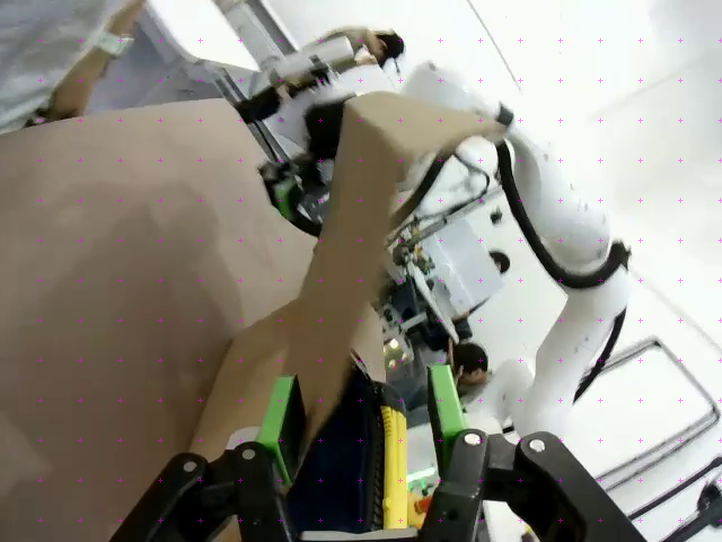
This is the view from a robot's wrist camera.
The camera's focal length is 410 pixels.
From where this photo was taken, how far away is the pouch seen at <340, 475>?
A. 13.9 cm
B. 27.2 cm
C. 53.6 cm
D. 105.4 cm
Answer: B. 27.2 cm
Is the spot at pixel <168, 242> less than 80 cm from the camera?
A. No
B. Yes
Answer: B. Yes
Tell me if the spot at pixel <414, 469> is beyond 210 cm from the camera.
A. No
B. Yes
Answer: A. No
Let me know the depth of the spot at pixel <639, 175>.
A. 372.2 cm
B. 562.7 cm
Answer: A. 372.2 cm
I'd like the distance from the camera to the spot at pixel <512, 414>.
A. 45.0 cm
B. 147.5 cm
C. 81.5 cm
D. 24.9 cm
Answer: C. 81.5 cm
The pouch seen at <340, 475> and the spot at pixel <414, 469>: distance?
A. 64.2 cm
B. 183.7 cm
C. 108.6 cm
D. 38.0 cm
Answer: A. 64.2 cm
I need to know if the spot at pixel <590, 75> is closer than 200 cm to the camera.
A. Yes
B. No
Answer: B. No
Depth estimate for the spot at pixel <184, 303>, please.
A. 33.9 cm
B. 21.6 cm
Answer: A. 33.9 cm
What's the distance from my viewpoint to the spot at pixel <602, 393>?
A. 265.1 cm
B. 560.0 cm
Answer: A. 265.1 cm
